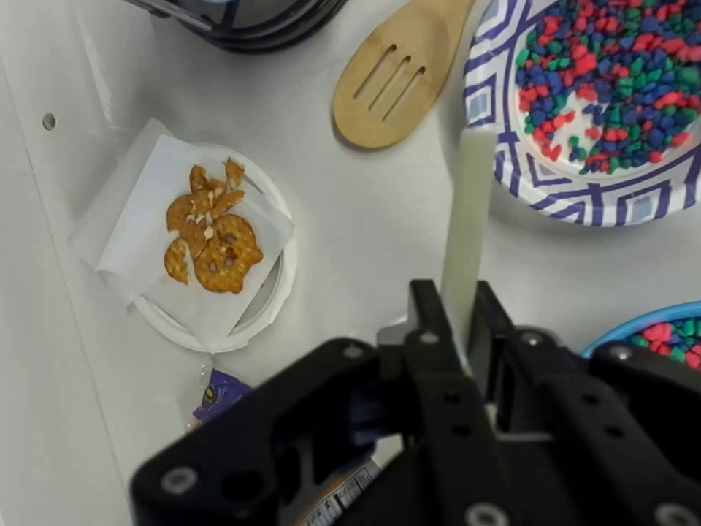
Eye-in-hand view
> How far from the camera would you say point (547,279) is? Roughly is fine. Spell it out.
three hundred twenty-six millimetres
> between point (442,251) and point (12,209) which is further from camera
point (12,209)
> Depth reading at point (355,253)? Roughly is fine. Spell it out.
three hundred sixty-six millimetres
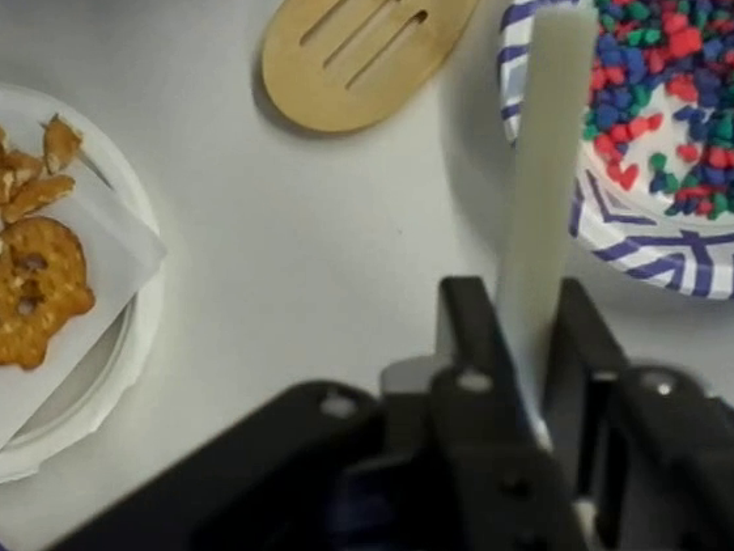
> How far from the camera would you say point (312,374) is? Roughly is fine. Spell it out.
three hundred sixty millimetres
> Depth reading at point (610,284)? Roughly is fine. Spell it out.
three hundred forty-nine millimetres
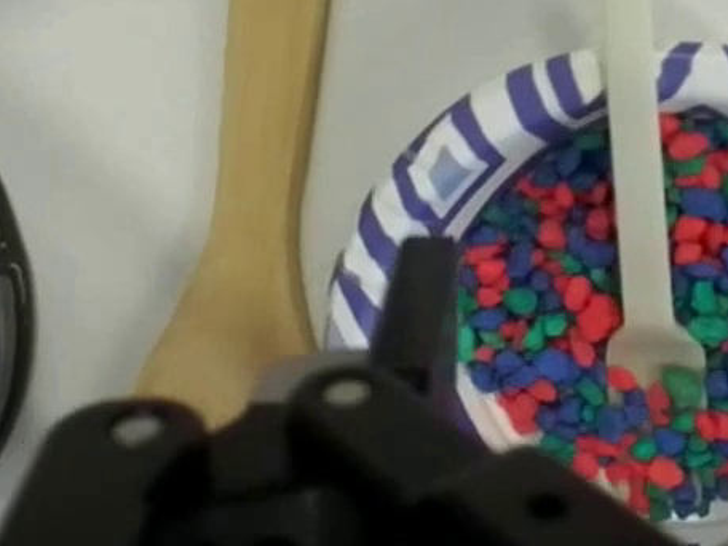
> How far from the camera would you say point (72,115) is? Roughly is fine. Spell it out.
three hundred two millimetres
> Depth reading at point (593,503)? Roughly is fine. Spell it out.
ninety-three millimetres
